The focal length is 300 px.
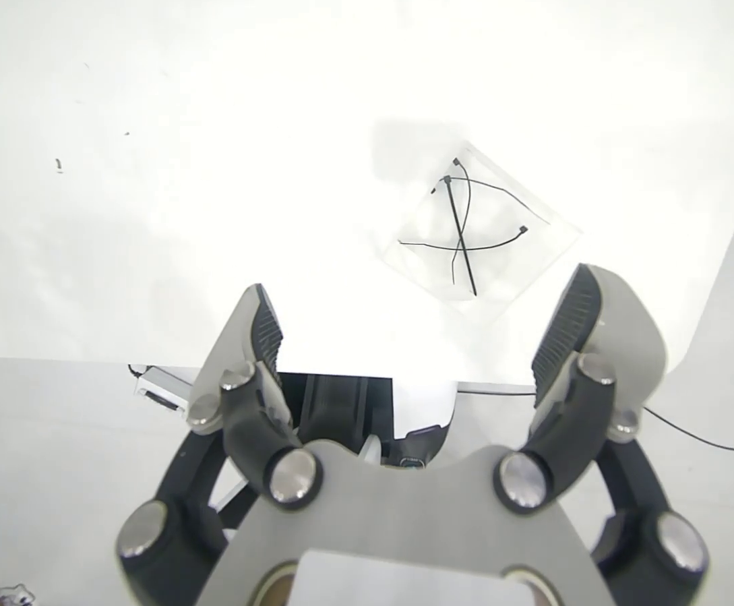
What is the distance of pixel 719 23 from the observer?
12.1 centimetres

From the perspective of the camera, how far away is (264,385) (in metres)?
0.09

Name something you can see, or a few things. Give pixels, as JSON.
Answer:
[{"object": "clear square sheet", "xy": [533, 248]}]

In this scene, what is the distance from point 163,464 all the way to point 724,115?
2.33 meters

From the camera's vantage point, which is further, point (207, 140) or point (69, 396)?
point (69, 396)

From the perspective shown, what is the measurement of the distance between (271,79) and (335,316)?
0.625 ft

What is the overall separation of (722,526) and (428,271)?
6.656 feet

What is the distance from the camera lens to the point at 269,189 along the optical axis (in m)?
0.24

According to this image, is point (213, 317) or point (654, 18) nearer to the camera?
point (654, 18)

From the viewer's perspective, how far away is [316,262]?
264 mm

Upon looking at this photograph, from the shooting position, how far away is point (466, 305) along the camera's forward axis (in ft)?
0.82

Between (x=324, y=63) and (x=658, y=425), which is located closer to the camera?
(x=324, y=63)

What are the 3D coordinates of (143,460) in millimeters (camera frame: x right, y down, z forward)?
(-1136, 799, 1896)

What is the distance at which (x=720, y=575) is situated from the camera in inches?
53.29

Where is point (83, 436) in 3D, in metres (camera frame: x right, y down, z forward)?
(-1.435, 0.661, 1.899)

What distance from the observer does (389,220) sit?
0.23 metres

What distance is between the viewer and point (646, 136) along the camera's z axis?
0.16 m

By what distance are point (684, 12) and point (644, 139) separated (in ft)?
0.22
